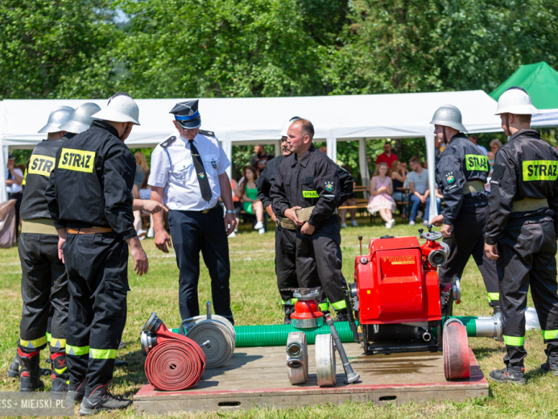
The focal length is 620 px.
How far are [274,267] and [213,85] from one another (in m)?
17.7

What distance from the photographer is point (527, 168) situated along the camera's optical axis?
4.77m

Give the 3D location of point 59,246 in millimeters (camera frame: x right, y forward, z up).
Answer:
(-1700, 4809, -290)

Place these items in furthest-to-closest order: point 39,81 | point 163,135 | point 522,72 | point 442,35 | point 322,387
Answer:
1. point 39,81
2. point 442,35
3. point 522,72
4. point 163,135
5. point 322,387

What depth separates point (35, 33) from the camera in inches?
1132

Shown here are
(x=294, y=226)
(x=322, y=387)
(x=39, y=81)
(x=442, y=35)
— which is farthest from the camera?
(x=39, y=81)

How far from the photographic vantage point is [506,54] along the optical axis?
80.5 feet

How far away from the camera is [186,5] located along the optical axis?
26.9 m

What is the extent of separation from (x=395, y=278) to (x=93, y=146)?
2523 millimetres

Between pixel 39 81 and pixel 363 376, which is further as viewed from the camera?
pixel 39 81

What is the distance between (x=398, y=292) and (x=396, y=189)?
13148mm

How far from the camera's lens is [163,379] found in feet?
14.7

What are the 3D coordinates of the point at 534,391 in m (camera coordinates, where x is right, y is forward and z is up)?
(1.86, 4.54, -1.32)

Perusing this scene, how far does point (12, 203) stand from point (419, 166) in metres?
10.5

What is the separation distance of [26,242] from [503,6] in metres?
24.7

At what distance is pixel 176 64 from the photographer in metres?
27.0

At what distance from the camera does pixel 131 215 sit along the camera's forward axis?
14.4 ft

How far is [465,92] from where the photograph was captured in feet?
57.3

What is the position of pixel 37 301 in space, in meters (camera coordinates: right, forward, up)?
(-2.01, 5.17, -0.77)

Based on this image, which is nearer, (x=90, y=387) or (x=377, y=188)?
(x=90, y=387)

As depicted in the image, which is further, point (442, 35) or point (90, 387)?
point (442, 35)

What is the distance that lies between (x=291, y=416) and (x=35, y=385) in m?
2.32

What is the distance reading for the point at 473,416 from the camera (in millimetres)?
4030
